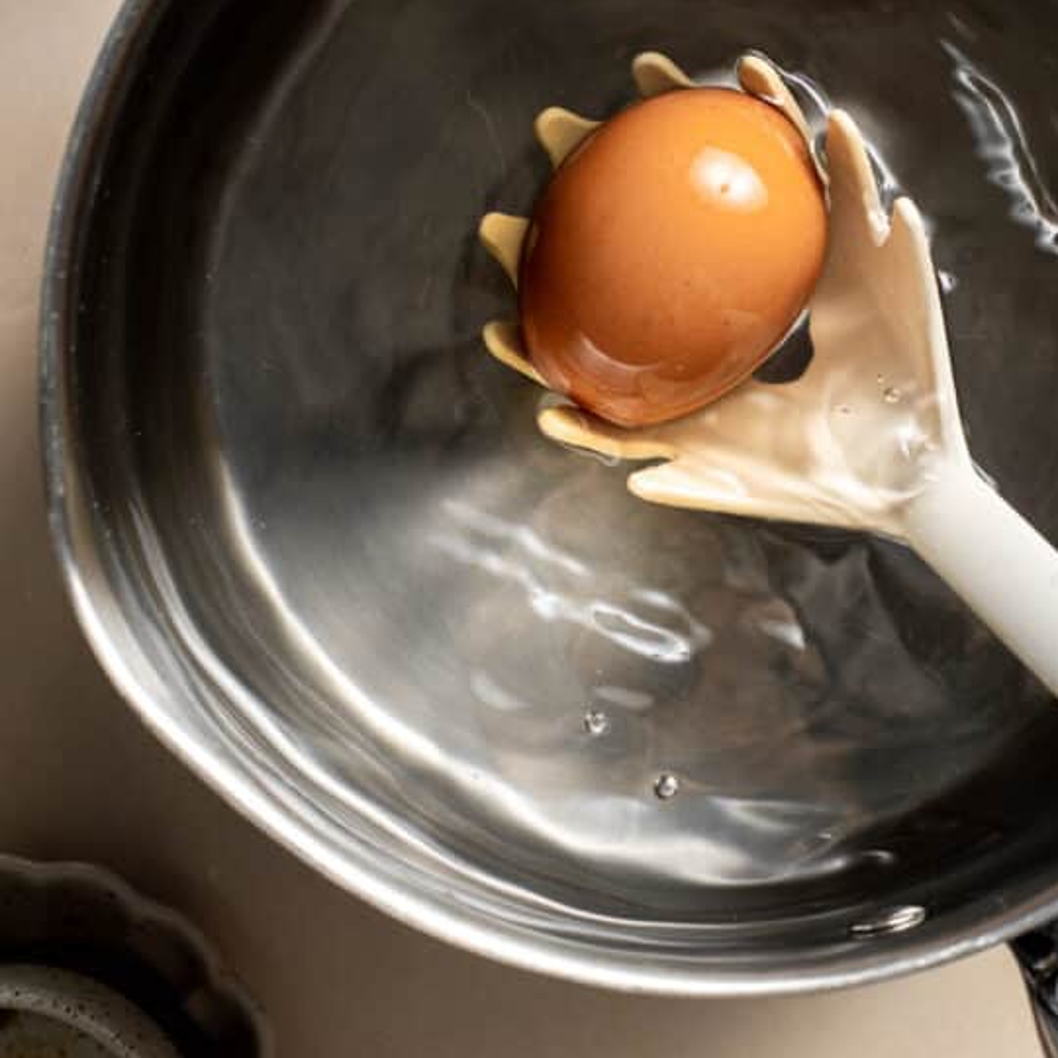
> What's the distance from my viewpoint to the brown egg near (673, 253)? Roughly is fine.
45cm
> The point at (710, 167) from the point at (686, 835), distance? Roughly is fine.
11cm
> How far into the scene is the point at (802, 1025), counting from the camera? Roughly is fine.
50cm
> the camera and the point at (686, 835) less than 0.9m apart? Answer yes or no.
yes
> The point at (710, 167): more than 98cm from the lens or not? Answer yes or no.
no
